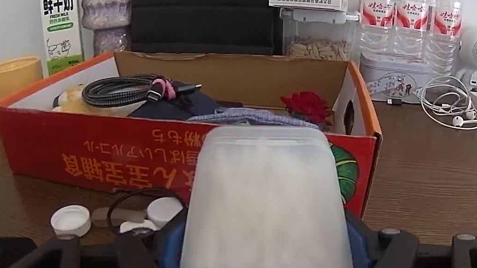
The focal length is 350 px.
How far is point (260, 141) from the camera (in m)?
0.142
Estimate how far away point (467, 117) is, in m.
0.435
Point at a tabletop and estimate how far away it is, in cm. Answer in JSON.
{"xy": [475, 193], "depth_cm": 26.8}
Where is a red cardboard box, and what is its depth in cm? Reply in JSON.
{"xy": [89, 151], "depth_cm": 23.8}
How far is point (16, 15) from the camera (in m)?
0.709
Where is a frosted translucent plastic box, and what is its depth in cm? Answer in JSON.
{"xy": [266, 207], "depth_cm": 11.4}
